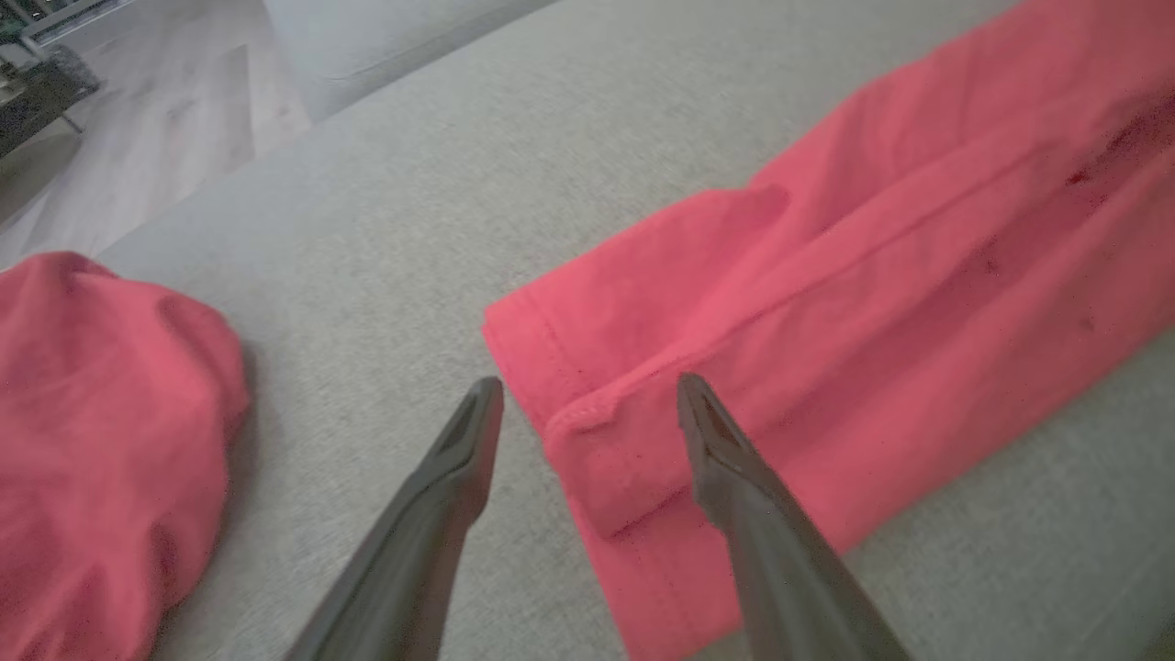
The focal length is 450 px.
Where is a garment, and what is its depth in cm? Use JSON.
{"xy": [903, 292], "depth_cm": 12.9}
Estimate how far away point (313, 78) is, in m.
0.487
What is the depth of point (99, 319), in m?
0.170
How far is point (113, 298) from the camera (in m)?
0.174
